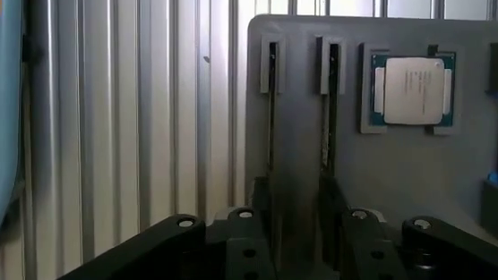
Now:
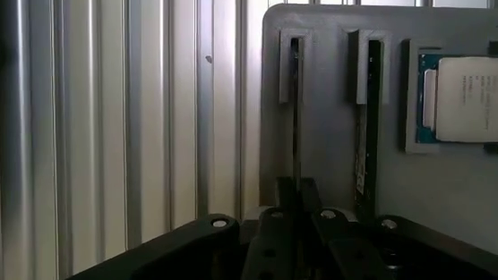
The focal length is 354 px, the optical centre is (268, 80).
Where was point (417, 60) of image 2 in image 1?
[370, 59]
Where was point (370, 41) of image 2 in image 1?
[331, 45]
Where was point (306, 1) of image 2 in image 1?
[286, 11]
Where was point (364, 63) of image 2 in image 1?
[326, 62]
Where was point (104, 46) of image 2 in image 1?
[120, 47]
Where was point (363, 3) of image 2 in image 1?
[331, 13]
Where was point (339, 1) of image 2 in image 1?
[312, 11]
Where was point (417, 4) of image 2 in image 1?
[374, 14]
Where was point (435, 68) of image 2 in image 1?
[384, 66]
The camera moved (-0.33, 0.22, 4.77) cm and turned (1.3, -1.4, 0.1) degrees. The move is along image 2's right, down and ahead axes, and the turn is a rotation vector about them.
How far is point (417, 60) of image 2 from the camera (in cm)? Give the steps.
Match in image 1: (370, 59)
Lens distortion: small
With the camera's turn undone = (370, 59) rotated by (-1.3, 1.4, -0.1) degrees = (379, 67)
Disparity in x = 379 - 417 = -38 px
Pixels from centre = 379 - 268 = 111 px
Depth = (focal length × move right - pixels from centre × move ahead) / disparity = (354 × (-0.33) - 111 × 4.77) / (-38) = (-116.82 - 529.47) / (-38) = -646.29 / (-38) = 17.0 cm
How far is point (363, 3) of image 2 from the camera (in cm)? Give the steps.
Match in image 1: (331, 13)
Lens distortion: small
With the camera's turn undone = (331, 13) rotated by (-1.3, 1.4, -0.1) degrees = (340, 21)
Disparity in x = 340 - 363 = -23 px
Pixels from centre = 340 - 268 = 72 px
Depth = (focal length × move right - pixels from centre × move ahead) / disparity = (354 × (-0.33) - 72 × 4.77) / (-23) = (-116.82 - 343.44) / (-23) = -460.26 / (-23) = 20.0 cm
